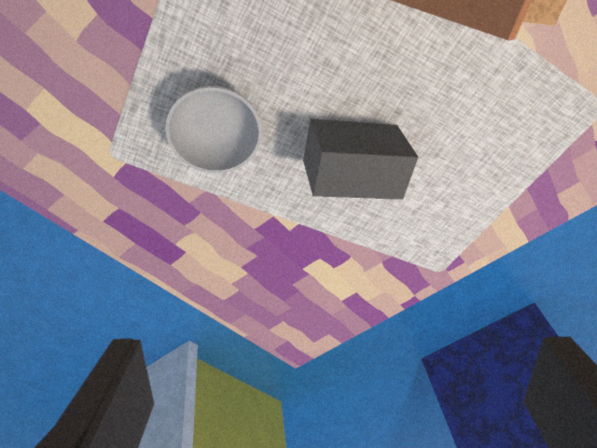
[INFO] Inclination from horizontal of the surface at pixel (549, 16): 0 degrees
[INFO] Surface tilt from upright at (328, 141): 0 degrees
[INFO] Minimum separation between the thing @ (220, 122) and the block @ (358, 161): 4.9 cm
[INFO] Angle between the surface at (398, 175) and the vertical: 90 degrees
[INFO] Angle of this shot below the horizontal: 49 degrees
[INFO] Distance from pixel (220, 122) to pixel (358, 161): 13.4 cm
